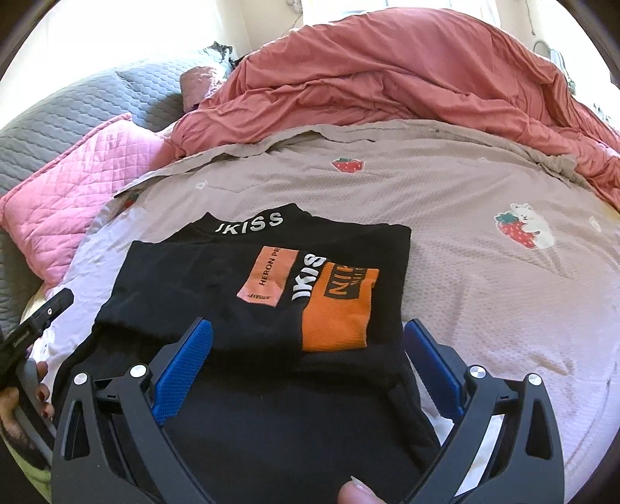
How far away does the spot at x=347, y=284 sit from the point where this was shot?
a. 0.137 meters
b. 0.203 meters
b
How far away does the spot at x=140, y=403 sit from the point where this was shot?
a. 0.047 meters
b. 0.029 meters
a
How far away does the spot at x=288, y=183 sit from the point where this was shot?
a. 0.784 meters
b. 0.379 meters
b
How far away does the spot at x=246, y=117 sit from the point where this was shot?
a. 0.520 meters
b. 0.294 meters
a
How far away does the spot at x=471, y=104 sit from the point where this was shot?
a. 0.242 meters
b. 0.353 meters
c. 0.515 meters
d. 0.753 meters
b
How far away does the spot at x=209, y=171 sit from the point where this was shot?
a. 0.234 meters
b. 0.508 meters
b
